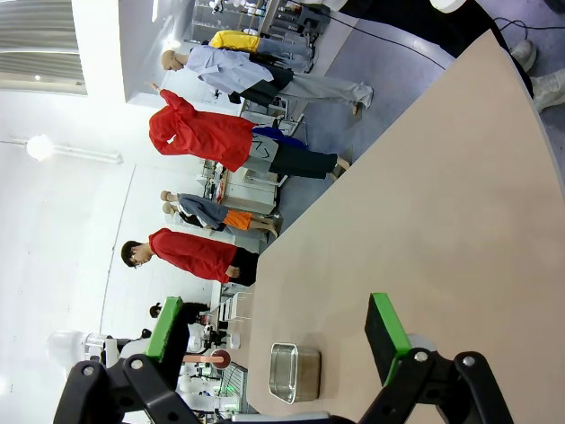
What depth does the camera see the spot at pixel (22, 170) at in m? Leave out the unit.
Answer: 4.3
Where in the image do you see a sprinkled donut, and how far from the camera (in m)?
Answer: Not in frame
How far does the spot at pixel (468, 135) lie from the point of view of this shot in m? Leave out the unit.
Answer: 0.3
At which pixel can you see any table, and how far away, in m?
Answer: (443, 203), 0.4 m
